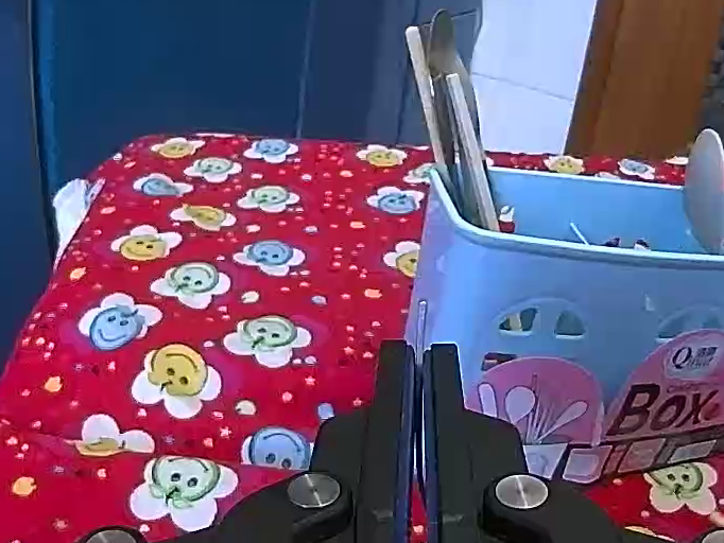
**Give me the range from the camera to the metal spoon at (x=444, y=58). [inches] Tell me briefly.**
9.4 inches from the camera.

